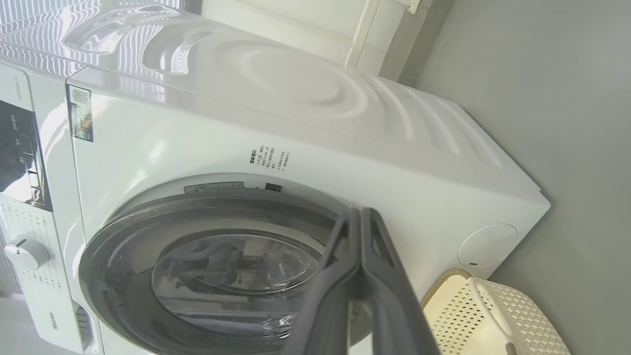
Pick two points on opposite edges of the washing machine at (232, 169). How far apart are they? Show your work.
Actual size ≈ 91.9 cm
Opposite edges: (4, 233), (459, 107)
Size in the image = √((459 - 4)² + (233 - 107)²) = 472 px
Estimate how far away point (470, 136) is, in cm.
68.2
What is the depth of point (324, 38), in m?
1.231
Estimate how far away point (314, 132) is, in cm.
45.2
